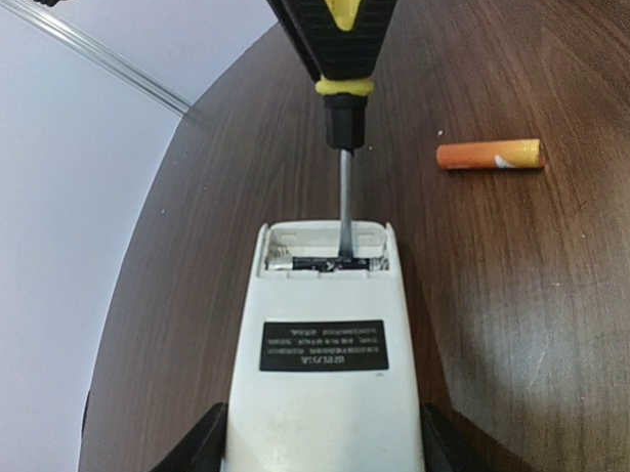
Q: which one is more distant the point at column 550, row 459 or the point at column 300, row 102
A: the point at column 300, row 102
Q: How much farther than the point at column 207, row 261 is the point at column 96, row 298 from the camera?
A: approx. 23 cm
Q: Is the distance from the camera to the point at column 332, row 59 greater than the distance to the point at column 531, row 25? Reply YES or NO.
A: NO
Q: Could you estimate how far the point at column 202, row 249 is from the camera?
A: approx. 28 cm
